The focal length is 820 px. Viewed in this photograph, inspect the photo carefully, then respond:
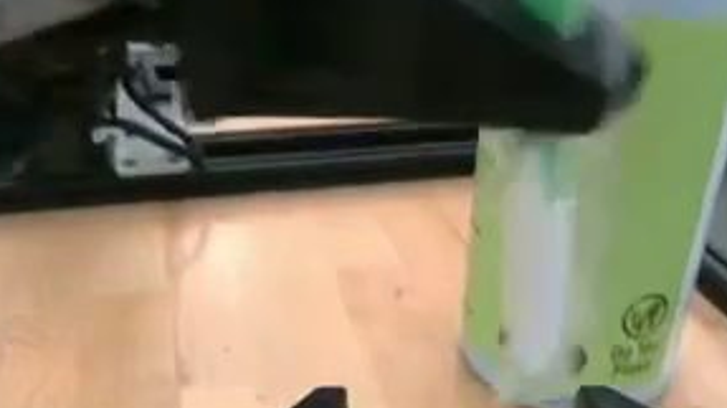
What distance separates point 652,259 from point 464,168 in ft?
0.953

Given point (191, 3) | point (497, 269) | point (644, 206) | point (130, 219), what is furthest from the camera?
point (130, 219)

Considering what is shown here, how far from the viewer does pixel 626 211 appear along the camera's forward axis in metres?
0.321

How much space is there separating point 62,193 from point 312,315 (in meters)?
0.213

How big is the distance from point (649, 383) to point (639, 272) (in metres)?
0.066

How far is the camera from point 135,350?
41.1cm

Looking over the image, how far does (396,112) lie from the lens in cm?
15.7

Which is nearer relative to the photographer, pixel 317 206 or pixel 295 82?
pixel 295 82

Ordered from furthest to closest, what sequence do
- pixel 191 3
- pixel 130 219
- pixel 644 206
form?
pixel 130 219 → pixel 644 206 → pixel 191 3

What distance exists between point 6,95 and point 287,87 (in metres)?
0.050

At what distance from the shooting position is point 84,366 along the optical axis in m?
0.397

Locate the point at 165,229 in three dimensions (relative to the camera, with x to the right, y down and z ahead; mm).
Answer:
(-126, 17, 529)

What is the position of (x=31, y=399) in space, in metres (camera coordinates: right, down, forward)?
(-0.154, 0.091, 0.375)

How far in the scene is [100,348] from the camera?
1.347ft

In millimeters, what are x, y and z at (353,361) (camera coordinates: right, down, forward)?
(-5, 79, 406)

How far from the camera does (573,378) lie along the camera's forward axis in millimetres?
357

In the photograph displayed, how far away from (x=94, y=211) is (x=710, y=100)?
0.394 metres

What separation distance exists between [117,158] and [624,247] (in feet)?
1.193

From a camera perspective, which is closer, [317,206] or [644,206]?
[644,206]

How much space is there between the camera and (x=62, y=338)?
41.9 centimetres

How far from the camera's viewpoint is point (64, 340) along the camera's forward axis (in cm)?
41.7

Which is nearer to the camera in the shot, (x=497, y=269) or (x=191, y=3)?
(x=191, y=3)

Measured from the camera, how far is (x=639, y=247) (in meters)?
0.329
